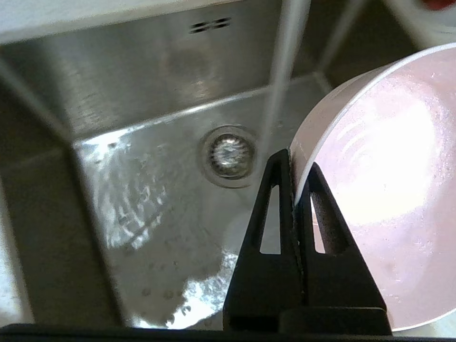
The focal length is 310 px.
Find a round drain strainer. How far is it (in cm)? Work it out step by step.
Position in the image: (228, 146)
Endpoints: (224, 186), (230, 125)
Apparent size = √((230 − 224)² + (186 − 125)²) = 61 px
Physical size ≈ 11.3 cm
Distance from the camera = focal length × physical size ÷ apparent size = 310 × 11.3 ÷ 61 = 57.4 cm
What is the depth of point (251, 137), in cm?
56.2
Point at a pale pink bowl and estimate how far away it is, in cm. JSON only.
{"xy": [431, 138], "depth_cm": 17.1}
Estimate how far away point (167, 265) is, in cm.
46.8
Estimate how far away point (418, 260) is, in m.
0.168
